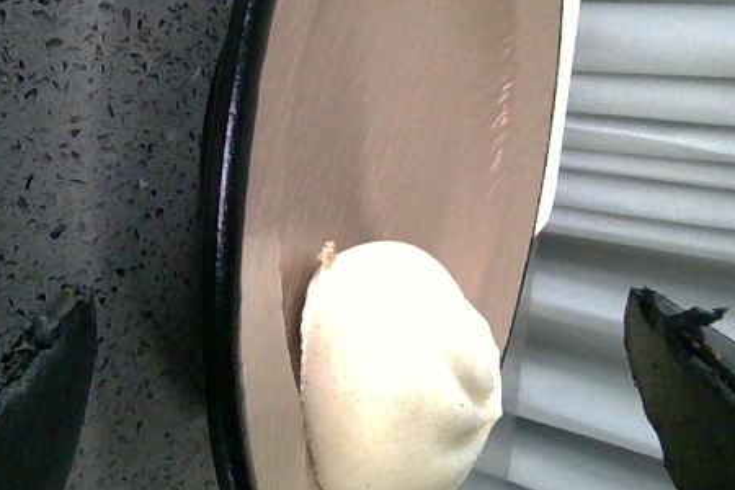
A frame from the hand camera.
<question>How far left or right of the fingertips is the plate at pixel x=409, y=40? [inches] Format: JSON Use signs: + is left.</question>
<answer>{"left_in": -1.0}</answer>
<question>Distance the end effector must still advance to draw even with the bun at pixel x=400, y=374? [inches] Format: JSON</question>
<answer>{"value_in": 0.5}</answer>
<question>What's the sideways correction so the jaws line up with the bun at pixel x=400, y=374? [inches] Format: JSON Use signs: + is left.</question>
<answer>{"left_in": -0.5}</answer>
